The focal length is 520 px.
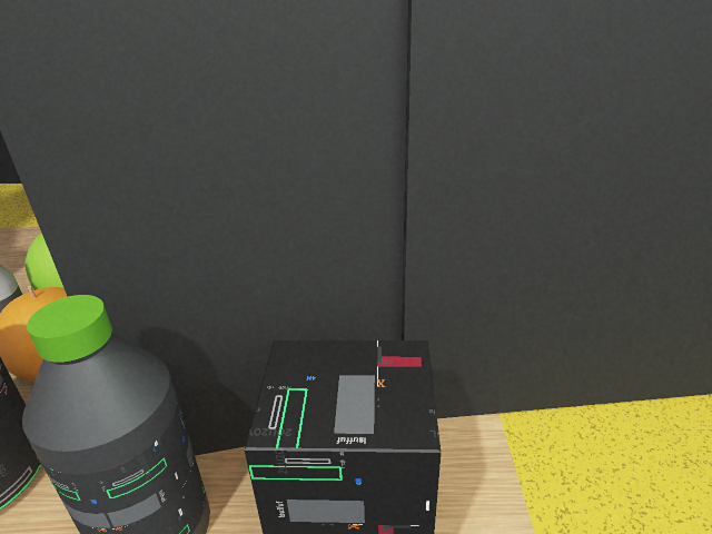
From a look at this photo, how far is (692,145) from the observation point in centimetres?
26.8

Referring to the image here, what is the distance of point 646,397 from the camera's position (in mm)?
370

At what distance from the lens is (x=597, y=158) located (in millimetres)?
268

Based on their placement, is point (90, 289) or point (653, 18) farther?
point (90, 289)

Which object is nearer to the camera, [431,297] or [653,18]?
[653,18]

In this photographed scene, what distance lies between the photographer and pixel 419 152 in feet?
0.847

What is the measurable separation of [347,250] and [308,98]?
85 mm

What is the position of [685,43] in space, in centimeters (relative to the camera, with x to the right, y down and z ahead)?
(15.3, -10.3, 24.1)

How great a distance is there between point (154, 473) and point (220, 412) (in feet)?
0.277

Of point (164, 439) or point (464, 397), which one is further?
point (464, 397)

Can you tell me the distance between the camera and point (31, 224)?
0.650m

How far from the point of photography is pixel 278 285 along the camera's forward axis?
29.0 centimetres

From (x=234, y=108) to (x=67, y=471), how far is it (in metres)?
0.176

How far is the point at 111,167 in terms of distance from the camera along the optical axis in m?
0.239

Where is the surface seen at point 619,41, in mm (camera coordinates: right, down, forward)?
(120, -103, 238)

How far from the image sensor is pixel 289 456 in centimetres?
21.1

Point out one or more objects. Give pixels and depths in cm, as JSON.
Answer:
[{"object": "box", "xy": [346, 438], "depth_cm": 21.2}, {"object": "bottle", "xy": [110, 427], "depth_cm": 22.4}]

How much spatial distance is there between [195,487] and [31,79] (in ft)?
0.702
